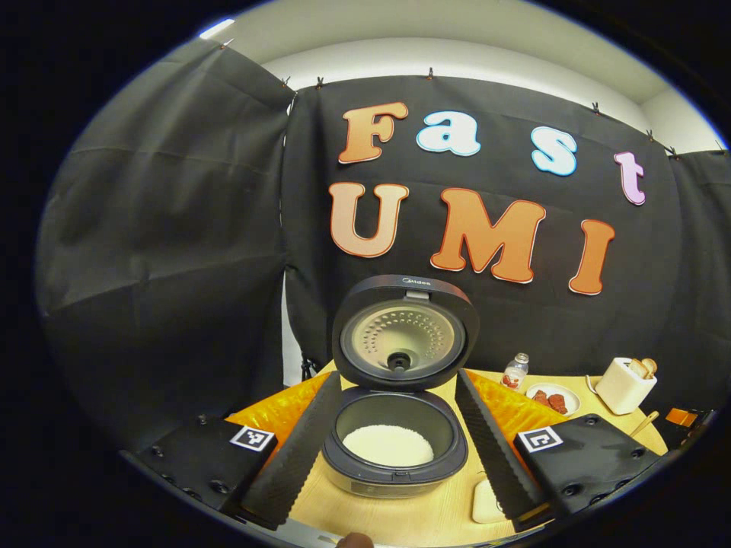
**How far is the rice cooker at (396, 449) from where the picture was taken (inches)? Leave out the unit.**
13.7

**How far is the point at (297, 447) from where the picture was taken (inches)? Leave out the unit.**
2.8

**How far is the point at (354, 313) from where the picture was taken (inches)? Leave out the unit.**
13.7

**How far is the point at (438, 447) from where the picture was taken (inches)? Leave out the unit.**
12.4

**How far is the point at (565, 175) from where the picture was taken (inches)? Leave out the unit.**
22.9

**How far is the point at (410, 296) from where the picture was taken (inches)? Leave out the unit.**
12.8

